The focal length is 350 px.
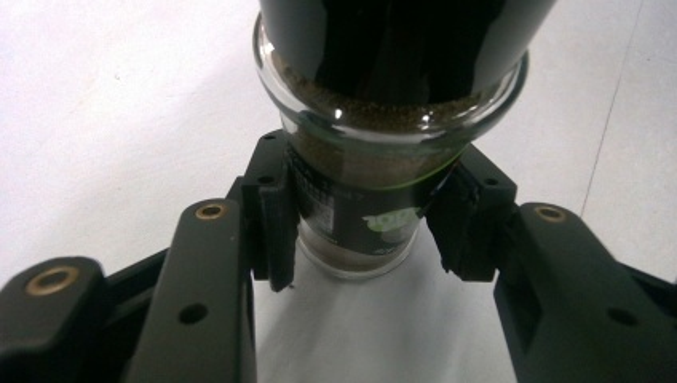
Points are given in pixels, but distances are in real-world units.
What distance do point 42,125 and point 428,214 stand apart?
0.510 feet

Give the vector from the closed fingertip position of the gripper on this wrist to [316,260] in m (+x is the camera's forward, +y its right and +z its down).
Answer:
(0.000, -0.011, 0.026)

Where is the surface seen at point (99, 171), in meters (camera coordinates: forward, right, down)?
(0.130, -0.090, -0.008)

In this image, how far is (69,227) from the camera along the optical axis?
0.120m

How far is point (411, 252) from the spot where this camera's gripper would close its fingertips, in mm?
34

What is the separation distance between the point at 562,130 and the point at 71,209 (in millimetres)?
194

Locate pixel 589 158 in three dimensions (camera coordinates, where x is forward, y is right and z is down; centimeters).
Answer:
(13.8, 10.1, -1.3)

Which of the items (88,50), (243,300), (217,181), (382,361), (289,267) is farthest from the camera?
(88,50)

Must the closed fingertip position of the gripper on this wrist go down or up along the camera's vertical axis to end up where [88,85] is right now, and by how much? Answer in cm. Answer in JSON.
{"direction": "up", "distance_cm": 4.2}

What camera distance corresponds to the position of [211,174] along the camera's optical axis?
5.15 inches

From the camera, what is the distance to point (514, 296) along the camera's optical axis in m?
0.059

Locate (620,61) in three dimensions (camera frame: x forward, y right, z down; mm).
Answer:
(165, 135, -63)

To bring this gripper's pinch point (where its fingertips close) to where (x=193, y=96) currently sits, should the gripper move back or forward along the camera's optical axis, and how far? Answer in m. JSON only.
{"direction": "forward", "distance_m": 0.041}

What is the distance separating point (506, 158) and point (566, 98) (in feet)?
0.156

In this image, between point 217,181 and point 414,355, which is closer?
point 414,355

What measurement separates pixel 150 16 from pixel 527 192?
0.192m

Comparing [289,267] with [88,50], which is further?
[88,50]

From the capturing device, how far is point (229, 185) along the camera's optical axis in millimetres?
129

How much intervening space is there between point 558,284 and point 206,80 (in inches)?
5.97

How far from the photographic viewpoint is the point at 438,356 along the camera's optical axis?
0.103 meters

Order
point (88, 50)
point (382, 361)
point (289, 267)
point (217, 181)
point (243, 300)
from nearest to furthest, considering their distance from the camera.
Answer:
point (243, 300), point (289, 267), point (382, 361), point (217, 181), point (88, 50)

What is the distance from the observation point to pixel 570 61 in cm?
16.5

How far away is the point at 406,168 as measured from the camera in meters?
0.053

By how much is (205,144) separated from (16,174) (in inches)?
2.72

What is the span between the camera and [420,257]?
11.7 centimetres

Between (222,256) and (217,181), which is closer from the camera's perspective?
(222,256)

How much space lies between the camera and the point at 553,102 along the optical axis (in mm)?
151
